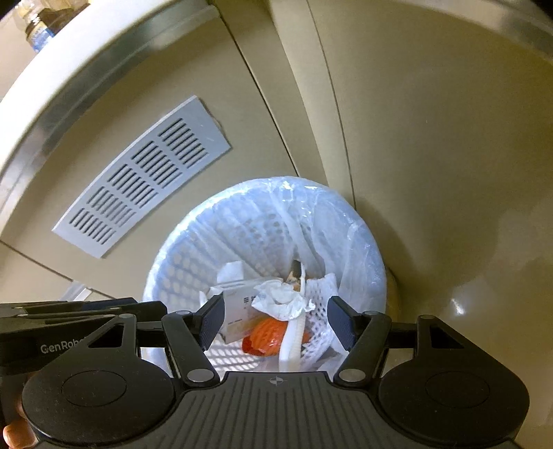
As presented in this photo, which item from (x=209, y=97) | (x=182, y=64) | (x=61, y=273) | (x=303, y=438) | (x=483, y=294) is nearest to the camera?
(x=303, y=438)

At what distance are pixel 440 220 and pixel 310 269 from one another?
202 millimetres

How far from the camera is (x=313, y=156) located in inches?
14.00

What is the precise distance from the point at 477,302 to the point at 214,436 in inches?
9.16

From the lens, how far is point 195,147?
0.261 metres

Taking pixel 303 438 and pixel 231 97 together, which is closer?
pixel 303 438

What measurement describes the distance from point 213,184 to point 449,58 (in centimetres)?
28.2

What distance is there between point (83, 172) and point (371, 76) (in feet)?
0.899

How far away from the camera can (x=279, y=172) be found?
13.74 inches

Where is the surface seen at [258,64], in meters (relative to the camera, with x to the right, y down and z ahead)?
(-0.016, -0.181, 0.220)

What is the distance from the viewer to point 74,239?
0.816 ft

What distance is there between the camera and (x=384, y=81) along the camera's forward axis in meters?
0.133

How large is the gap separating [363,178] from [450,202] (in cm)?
13.5

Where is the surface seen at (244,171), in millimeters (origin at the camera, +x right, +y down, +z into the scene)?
(-38, -87, 320)

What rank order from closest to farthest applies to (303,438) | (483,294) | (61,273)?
(303,438)
(483,294)
(61,273)

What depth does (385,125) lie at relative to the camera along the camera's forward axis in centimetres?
17.0

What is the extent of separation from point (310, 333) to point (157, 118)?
0.989 ft

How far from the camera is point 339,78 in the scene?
180mm

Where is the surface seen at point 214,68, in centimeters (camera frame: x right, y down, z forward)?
(-5.7, -16.5, 20.3)

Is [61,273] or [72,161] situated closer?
[72,161]

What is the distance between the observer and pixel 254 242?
33.3 centimetres

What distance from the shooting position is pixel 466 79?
0.075 m
